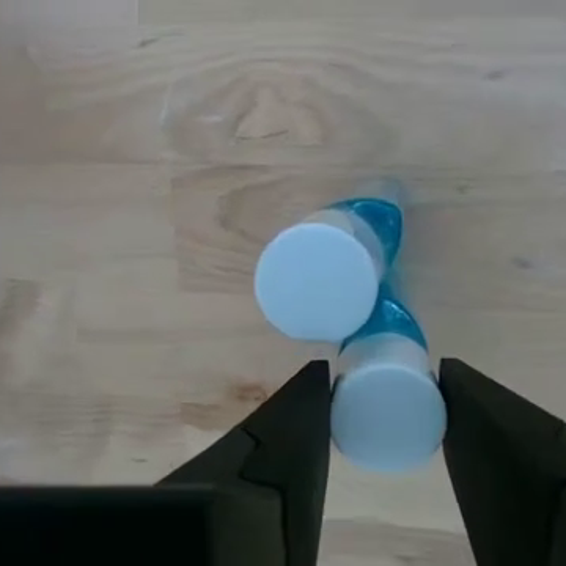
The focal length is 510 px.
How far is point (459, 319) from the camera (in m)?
0.18
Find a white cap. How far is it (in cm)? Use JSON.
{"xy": [319, 264], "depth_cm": 9.2}
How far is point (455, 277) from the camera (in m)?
0.17
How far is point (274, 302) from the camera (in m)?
0.09
